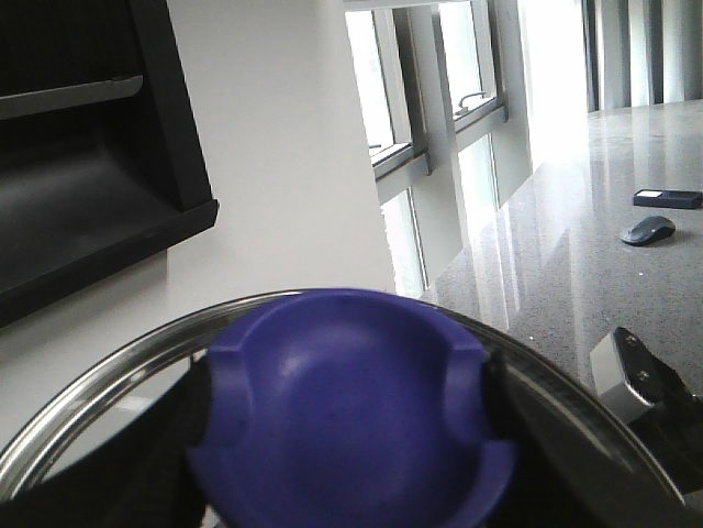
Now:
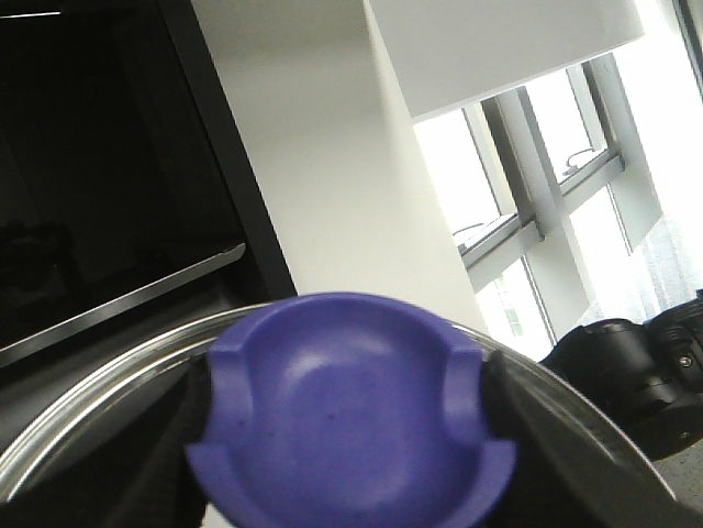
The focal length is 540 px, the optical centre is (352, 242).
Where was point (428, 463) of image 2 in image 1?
moved
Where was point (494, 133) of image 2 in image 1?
[401, 51]
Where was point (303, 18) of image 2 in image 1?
out of view
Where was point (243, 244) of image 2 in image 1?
[140, 77]
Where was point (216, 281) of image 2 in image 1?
[95, 124]
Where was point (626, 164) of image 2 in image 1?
[509, 116]
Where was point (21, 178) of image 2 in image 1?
out of view
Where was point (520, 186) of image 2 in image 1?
[418, 116]
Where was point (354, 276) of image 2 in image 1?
[264, 160]
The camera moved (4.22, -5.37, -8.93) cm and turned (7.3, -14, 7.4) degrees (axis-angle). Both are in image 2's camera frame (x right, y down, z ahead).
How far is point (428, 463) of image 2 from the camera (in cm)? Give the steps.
In image 1: it moved, so can't triangulate
Depth: about 10.1 cm
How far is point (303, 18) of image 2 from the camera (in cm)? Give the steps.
In image 1: out of view, so can't triangulate
Depth: about 69.8 cm
